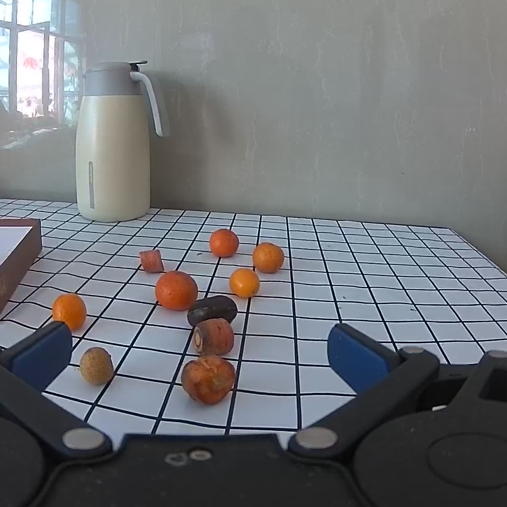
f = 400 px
Input: If this photo were turned upside down, which would then appear higher in it: the small brown fruit near 97,365 or the cream jug?
Output: the small brown fruit
Input: If the camera were focused on the small brown fruit near 97,365, would switching to the cream jug mean focusing nearer?
Output: no
Input: If the arm drove the camera straight at either of the small brown fruit near 97,365 or the cream jug at the same speed, which would leave more time to stop before impact?
Output: the cream jug
Input: In pixel coordinates where y counts downward from the top row, which of the cream jug or the small brown fruit near 97,365 has the larger y value?
Output: the small brown fruit
Input: Is the statement that the cream jug outsizes the small brown fruit near 97,365 in real life untrue?
Output: no
